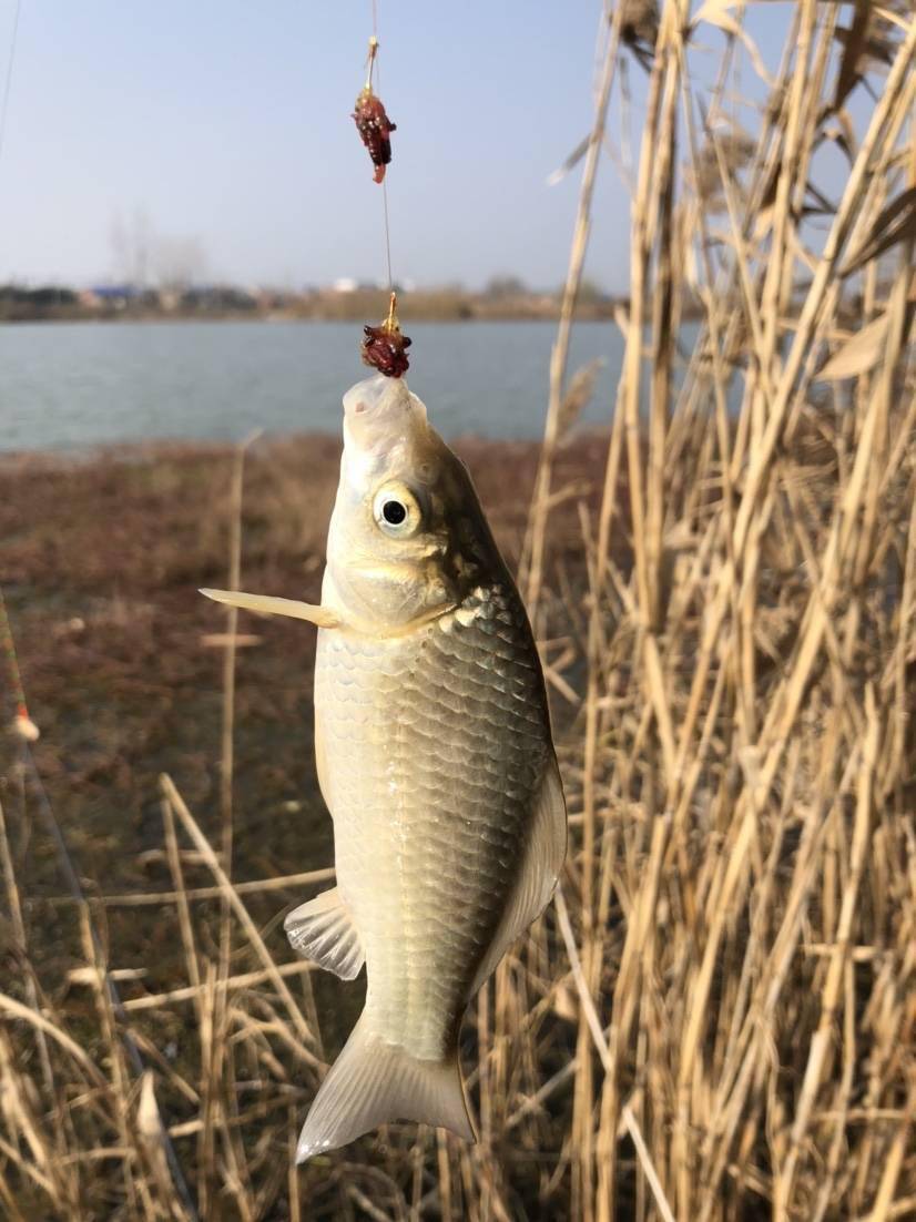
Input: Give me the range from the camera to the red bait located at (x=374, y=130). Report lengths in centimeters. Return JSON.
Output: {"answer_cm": 26.9}
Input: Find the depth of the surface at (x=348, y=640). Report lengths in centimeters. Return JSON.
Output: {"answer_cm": 30.0}
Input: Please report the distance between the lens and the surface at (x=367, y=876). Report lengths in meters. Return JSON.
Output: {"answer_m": 0.311}
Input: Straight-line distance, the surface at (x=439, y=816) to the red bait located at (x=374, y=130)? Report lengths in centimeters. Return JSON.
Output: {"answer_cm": 14.3}
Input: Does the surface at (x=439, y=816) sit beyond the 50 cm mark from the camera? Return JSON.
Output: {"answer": false}
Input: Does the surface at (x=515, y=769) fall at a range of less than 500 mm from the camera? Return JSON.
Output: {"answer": true}
